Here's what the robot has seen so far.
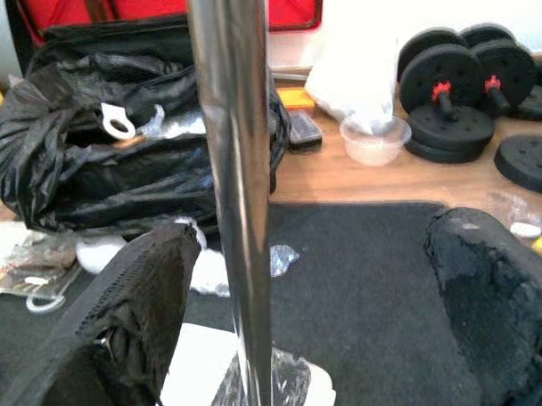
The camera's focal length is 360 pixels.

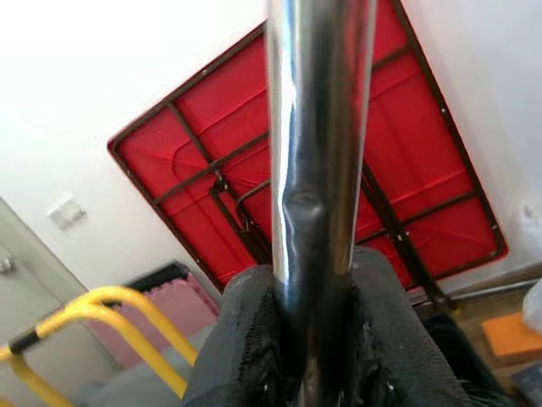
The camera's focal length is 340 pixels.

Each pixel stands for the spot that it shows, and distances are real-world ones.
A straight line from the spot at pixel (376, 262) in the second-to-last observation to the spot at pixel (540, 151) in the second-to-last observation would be fifty centimetres long.
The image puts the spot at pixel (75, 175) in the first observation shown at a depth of fifty-eight centimetres.
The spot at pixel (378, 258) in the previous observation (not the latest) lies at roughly sixty-three centimetres from the camera.
